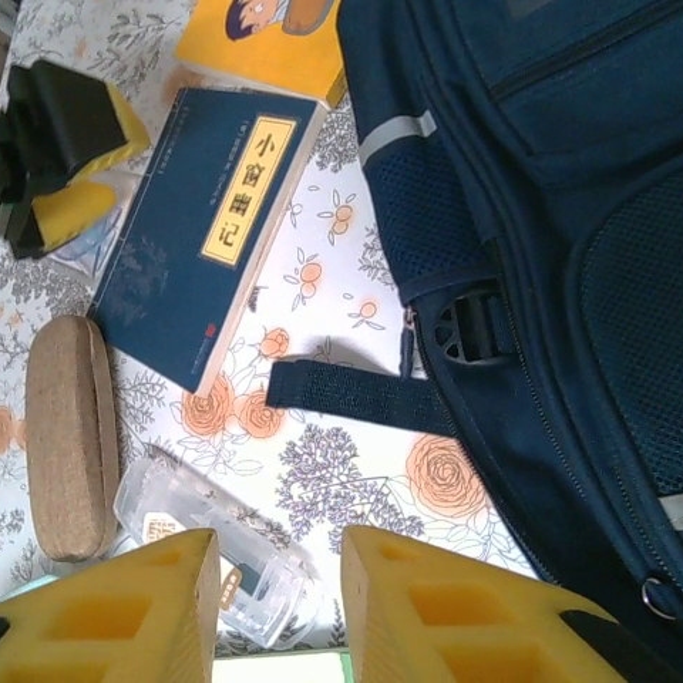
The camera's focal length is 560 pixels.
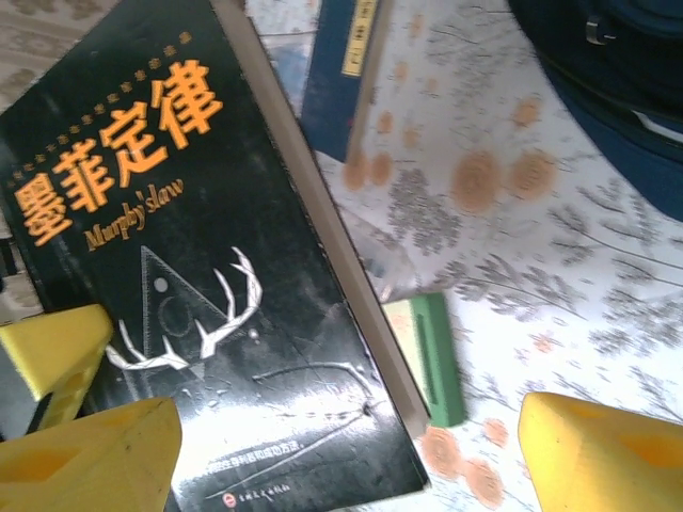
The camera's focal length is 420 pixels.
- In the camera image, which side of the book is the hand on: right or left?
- right
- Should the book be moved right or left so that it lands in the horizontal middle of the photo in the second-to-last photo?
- right
